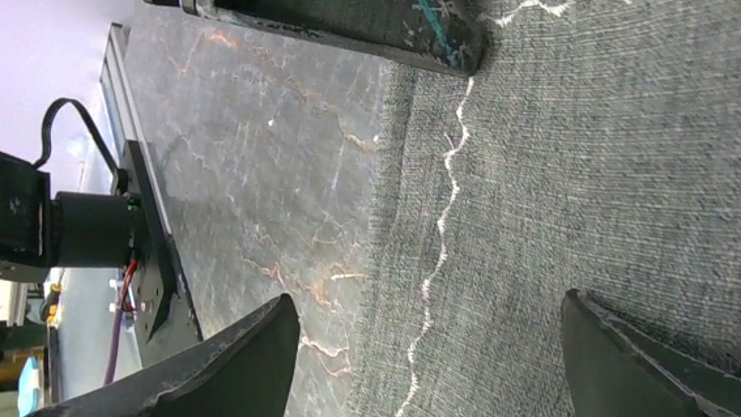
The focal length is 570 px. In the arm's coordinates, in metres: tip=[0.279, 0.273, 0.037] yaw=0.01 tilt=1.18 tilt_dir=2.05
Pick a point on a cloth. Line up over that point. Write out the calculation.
Cloth: at (705, 153)
Going straight down, the gripper lands at: (511, 304)
Gap right in the image ≈ 0.059 m
Gap up in the image ≈ 0.035 m
Image right, in the arm's axes = (cos(yaw), sin(yaw)) = (cos(0.01), sin(0.01)) = (1.000, 0.010)
Image up, in the arm's axes = (-sin(yaw), cos(yaw)) = (-0.010, 1.000)
Move = gap right × image right + gap up × image up = 0.059 × (1.000, 0.010) + 0.035 × (-0.010, 1.000) = (0.059, 0.036) m
Target = tip + move = (0.279, 0.273) + (0.059, 0.036) = (0.338, 0.309) m
Length of the move = √(0.059² + 0.036²) = 0.069 m
Lined up already (within 0.02 m)? 0.069 ≥ 0.02, so no
